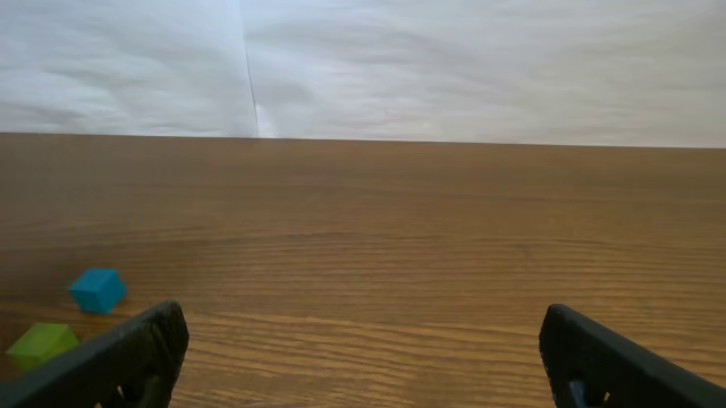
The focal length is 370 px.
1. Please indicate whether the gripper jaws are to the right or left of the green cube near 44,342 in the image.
Right
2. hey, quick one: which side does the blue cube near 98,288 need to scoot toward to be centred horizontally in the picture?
Right
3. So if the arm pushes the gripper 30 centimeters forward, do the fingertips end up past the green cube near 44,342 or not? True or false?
True
